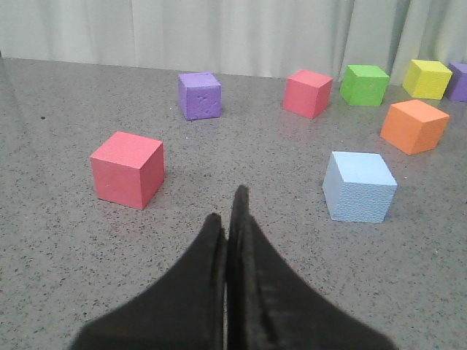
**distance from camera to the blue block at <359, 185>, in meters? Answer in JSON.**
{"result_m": 0.394}

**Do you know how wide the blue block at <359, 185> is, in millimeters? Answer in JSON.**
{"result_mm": 90}

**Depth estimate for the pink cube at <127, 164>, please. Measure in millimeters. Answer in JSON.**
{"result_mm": 389}

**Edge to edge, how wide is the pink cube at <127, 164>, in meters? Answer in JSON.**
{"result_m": 0.091}

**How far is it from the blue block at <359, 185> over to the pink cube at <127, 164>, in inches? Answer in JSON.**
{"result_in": 10.0}

